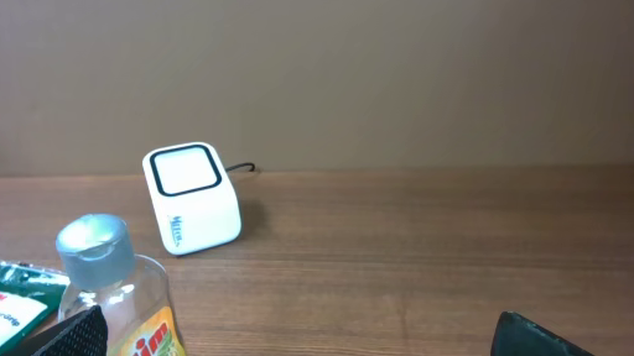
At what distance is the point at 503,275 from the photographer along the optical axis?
398 mm

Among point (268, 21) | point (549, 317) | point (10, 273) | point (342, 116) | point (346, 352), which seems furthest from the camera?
point (342, 116)

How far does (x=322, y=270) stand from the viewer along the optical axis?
41.2 centimetres

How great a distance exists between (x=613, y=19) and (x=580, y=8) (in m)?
0.047

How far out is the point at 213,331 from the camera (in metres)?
0.339

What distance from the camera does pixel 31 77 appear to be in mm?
582

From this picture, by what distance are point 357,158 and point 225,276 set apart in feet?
0.978

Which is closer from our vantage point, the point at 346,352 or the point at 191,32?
the point at 346,352

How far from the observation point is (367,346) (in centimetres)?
32.2

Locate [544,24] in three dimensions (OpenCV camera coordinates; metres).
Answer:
(0.295, -0.200, 0.535)

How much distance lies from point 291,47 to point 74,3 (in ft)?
0.996

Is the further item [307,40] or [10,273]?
[307,40]

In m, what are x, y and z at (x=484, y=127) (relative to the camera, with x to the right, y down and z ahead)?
(0.246, -0.073, 0.600)

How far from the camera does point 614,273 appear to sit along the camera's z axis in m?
0.396

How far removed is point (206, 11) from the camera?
538mm

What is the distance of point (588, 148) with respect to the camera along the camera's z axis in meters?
0.609

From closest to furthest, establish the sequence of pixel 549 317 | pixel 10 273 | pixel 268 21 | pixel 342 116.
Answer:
1. pixel 549 317
2. pixel 10 273
3. pixel 268 21
4. pixel 342 116

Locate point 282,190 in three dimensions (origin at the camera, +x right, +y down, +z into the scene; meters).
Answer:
(-0.049, 0.019, 0.574)

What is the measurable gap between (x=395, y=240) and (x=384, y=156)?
196mm

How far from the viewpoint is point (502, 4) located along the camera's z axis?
52.6 centimetres

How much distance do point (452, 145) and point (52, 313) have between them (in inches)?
21.47

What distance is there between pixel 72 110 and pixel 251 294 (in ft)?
1.454

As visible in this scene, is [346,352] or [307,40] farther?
[307,40]
